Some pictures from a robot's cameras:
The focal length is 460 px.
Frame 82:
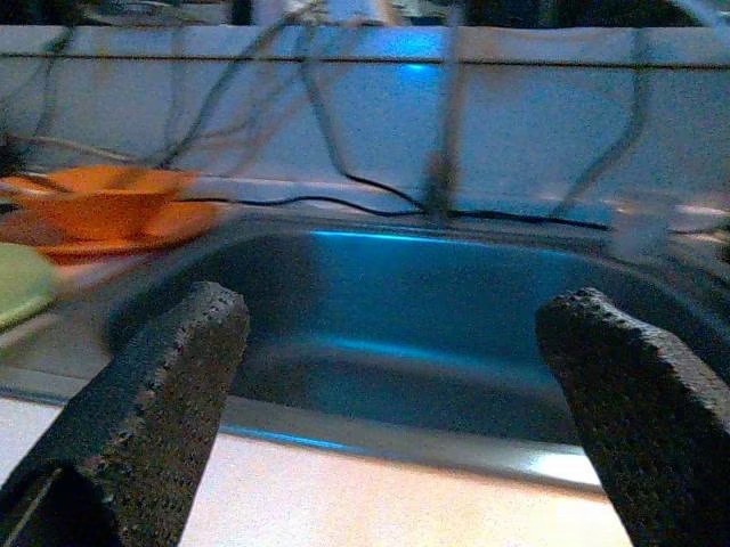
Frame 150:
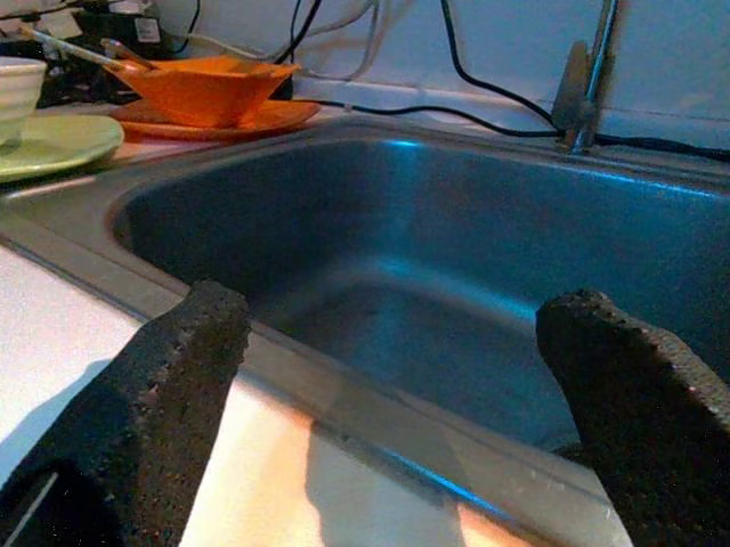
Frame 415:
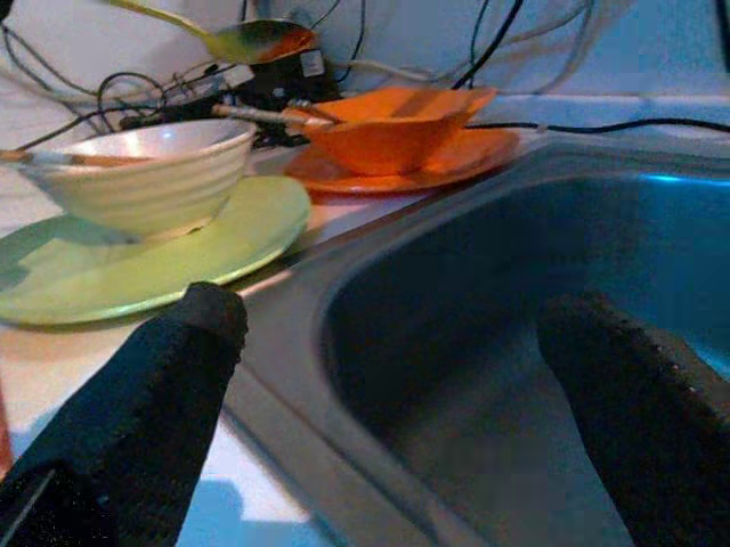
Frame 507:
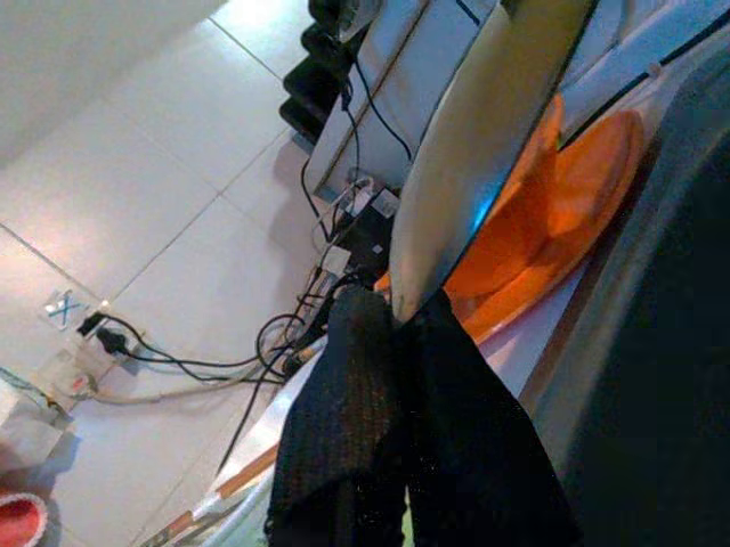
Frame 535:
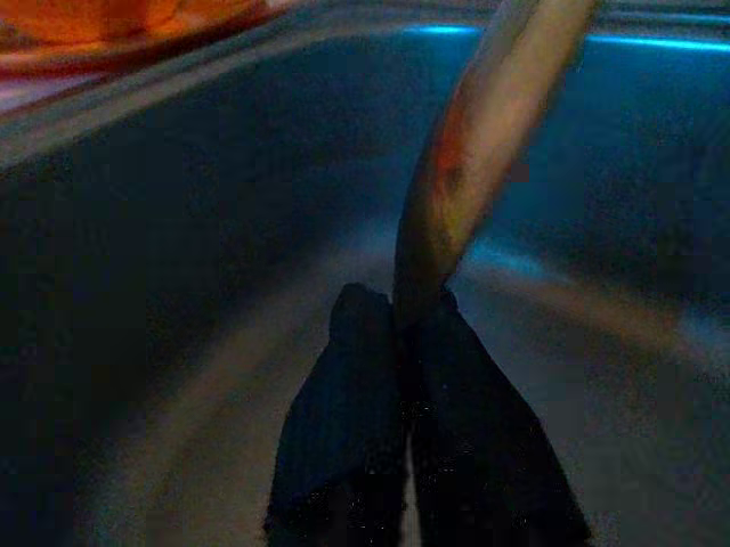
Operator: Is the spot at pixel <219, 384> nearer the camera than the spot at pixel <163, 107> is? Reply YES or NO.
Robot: NO
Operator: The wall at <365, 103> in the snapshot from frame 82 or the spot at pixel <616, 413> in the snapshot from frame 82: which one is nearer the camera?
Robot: The spot at pixel <616, 413> in the snapshot from frame 82
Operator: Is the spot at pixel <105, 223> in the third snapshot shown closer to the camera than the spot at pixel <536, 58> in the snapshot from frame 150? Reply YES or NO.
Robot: YES
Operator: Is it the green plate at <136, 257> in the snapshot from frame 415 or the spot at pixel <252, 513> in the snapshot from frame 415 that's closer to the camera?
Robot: The spot at pixel <252, 513> in the snapshot from frame 415
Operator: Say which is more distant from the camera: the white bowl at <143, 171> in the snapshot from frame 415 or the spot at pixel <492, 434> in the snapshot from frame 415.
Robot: The spot at pixel <492, 434> in the snapshot from frame 415
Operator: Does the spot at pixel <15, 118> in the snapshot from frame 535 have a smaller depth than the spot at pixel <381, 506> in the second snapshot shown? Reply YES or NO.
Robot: NO
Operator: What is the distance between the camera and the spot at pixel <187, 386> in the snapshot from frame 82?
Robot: 0.072 m
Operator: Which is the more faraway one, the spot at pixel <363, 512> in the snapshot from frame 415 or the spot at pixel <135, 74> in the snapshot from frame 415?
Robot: The spot at pixel <135, 74> in the snapshot from frame 415
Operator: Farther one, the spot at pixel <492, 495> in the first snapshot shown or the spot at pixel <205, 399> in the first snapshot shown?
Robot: The spot at pixel <492, 495> in the first snapshot shown
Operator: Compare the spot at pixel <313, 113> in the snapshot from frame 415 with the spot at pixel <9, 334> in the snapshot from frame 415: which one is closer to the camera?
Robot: The spot at pixel <9, 334> in the snapshot from frame 415
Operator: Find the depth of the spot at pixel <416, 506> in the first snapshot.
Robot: 0.174 m
